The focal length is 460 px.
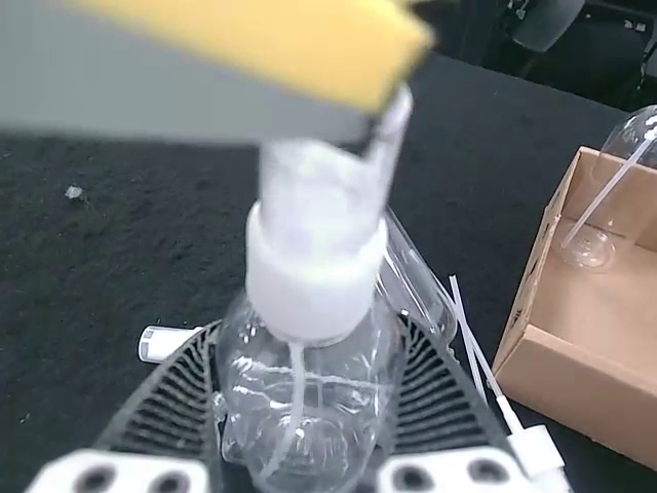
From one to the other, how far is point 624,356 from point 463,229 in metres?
0.106

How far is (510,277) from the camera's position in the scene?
0.265 metres

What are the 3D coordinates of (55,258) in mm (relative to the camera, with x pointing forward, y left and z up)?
(264, 150, -10)

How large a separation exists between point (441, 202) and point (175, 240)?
16.7 cm

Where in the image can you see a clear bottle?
[307,421]

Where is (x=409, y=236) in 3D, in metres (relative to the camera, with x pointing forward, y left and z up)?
(0.279, -0.052, 0.002)

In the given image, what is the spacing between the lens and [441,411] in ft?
0.296

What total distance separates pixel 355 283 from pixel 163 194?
23.5 centimetres

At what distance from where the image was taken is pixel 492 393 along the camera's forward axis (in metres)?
0.219

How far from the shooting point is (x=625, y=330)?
24.6 cm

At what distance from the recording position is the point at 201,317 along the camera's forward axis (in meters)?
0.244

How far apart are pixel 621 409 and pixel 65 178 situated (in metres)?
0.325

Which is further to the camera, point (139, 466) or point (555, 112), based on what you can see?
point (555, 112)

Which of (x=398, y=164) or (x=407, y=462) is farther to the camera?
(x=398, y=164)

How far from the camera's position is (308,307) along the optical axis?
8.7 centimetres

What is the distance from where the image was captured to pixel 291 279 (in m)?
0.083

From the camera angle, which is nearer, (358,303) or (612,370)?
(358,303)

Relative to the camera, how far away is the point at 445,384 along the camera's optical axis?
3.77 inches
